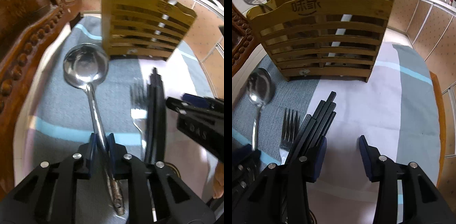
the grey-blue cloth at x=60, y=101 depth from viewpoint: 119 mm
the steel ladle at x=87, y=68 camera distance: 128 mm
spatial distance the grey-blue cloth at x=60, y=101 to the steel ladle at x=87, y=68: 55 mm
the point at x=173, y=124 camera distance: 126 mm
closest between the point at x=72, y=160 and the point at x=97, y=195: the point at x=72, y=160
